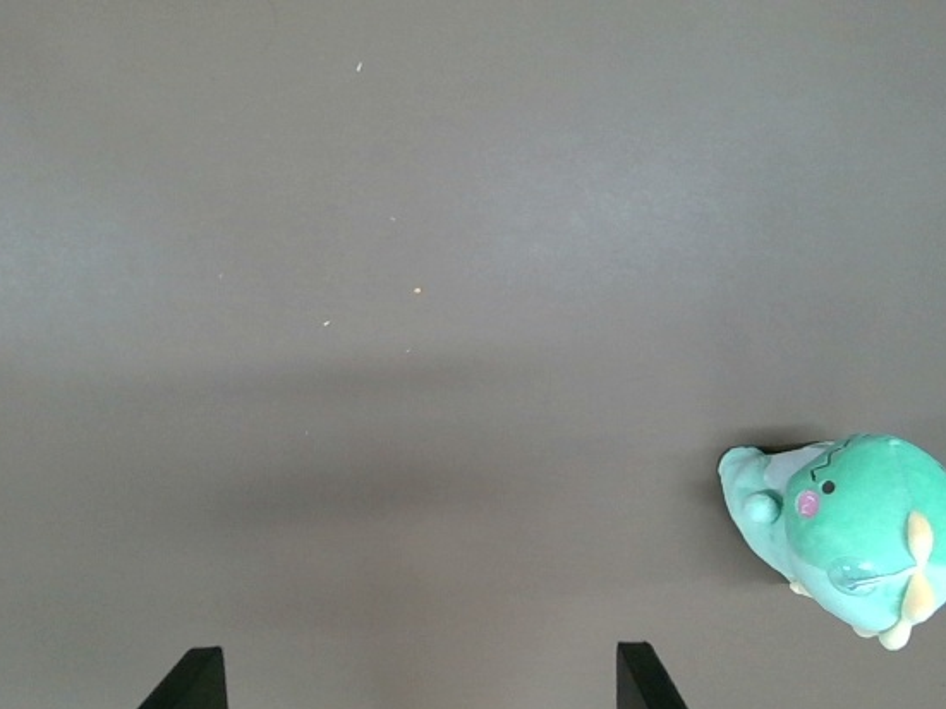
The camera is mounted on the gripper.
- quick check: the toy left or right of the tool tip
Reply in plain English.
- Right, judging by the image.
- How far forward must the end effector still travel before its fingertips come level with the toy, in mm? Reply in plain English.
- Looks like 226 mm.
